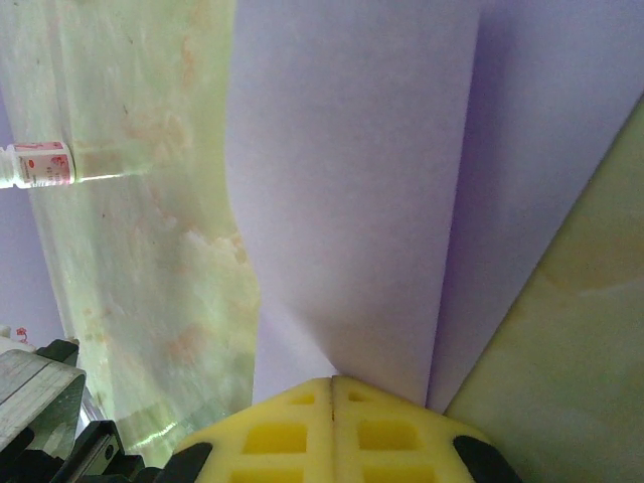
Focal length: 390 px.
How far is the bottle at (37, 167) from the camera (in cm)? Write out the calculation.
Real span ≈ 2.8 cm
Edges: (36, 143), (38, 186)
Span in the image = √((38 − 36)² + (186 − 143)²) = 43 px
Distance = focal length × real span / span in the image = 390 × 2.8 / 43 = 25.4 cm
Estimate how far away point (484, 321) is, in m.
0.063
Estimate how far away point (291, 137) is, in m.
0.082
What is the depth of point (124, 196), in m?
0.196
